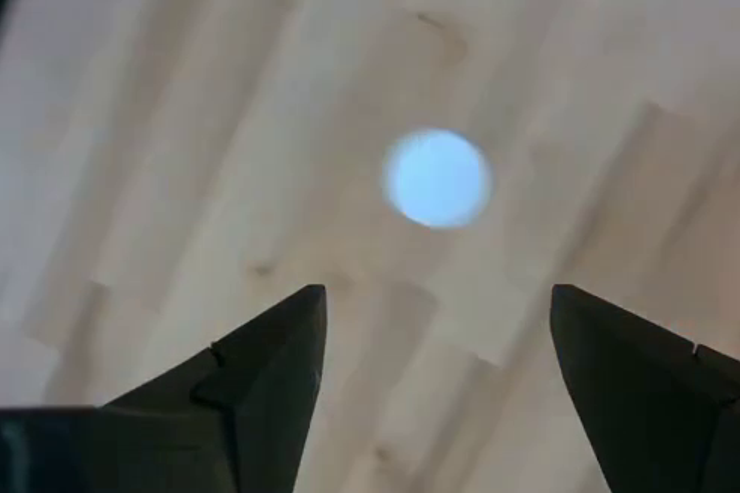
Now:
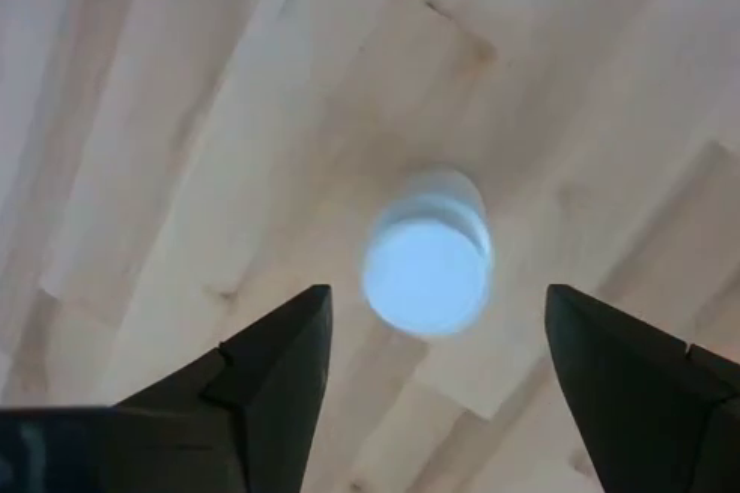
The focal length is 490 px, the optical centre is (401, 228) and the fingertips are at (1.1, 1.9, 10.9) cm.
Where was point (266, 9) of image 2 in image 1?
[294, 32]
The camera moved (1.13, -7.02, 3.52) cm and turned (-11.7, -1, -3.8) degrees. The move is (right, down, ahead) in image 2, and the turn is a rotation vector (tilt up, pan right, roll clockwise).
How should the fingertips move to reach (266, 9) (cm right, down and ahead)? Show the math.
Match in image 1: (294, 32)
Lens distortion: small
Without the rotation = (294, 32) rotated by (11.7, 1, 3.8) degrees = (309, -103)
Parallax in y = -103 - 9 = -112 px
Pixels from centre = -103 - 228 = -331 px
Depth = (focal length · move down - pixels from centre · move ahead) / parallax = (490 · (-7.02) - (-331) · 3.52) / (-112) = (-3439.8 - (-1165.12)) / (-112) = -2274.68 / (-112) = 20.3 cm
Right of the camera = (x - centre x) · depth / focal length = (266 - 401) · 20.3 / 490 = -5.6 cm
Down from the camera = (y - centre y) · depth / focal length = (9 - 228) · 20.3 / 490 = -9.1 cm
Offset = (right, down, depth) - fingertips = (-5.6, -9.1, 20.3) - (1.1, 1.9, 10.9) = (-6.7, -11.0, 9.4) cm
Between the fingers? no
